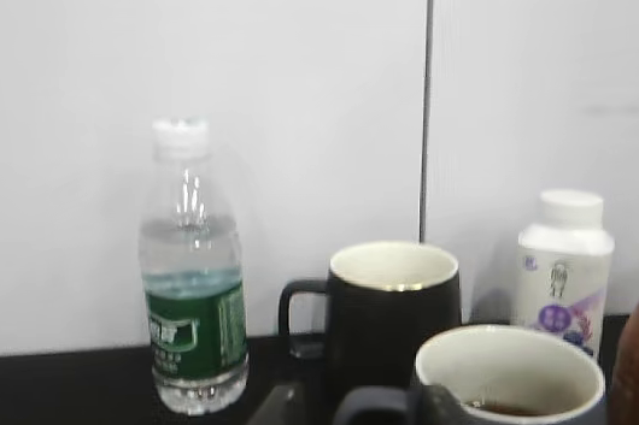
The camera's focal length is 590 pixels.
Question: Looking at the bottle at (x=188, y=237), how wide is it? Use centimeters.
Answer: 5.7 cm

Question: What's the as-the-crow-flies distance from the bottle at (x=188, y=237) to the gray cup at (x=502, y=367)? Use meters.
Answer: 0.187 m

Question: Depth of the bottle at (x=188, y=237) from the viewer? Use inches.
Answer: 13.5 in

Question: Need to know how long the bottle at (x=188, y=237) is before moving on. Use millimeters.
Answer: 176 mm

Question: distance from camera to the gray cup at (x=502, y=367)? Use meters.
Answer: 0.288 m

